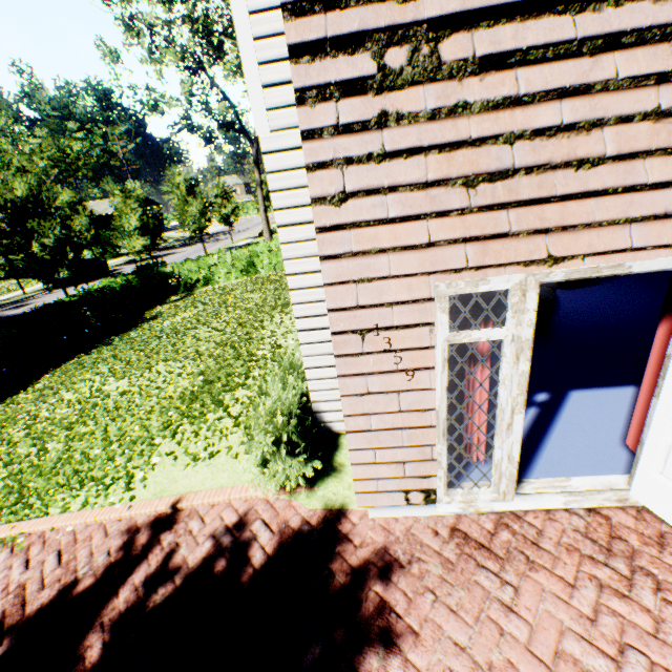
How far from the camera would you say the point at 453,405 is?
3.23m

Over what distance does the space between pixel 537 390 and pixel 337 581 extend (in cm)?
359

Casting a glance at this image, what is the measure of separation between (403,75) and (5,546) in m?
6.82

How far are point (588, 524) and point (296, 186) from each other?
14.0 ft

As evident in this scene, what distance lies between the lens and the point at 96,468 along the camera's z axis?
18.0 feet

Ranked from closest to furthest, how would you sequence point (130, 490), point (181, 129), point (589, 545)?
point (589, 545)
point (130, 490)
point (181, 129)

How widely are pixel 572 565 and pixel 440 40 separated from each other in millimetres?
4044

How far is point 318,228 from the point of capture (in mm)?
2309

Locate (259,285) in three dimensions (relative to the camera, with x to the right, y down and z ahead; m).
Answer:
(-3.37, -2.25, 14.88)

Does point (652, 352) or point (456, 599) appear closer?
point (456, 599)

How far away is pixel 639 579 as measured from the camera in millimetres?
2736

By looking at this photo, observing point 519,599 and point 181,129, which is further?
point 181,129

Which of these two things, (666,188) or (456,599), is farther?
(456,599)

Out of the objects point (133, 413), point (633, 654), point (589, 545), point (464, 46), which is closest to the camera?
point (464, 46)

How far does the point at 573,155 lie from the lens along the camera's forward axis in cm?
204

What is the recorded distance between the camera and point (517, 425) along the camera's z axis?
2.88 metres

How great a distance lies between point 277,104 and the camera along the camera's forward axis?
2988mm

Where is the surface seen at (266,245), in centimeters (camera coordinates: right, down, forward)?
(-357, -464, 1717)

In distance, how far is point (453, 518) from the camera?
11.4 feet

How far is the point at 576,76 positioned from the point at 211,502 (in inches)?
203

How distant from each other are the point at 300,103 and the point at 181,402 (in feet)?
18.4

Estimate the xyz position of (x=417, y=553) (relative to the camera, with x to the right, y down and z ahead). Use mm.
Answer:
(780, 2090, 3223)

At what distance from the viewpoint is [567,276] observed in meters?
2.33
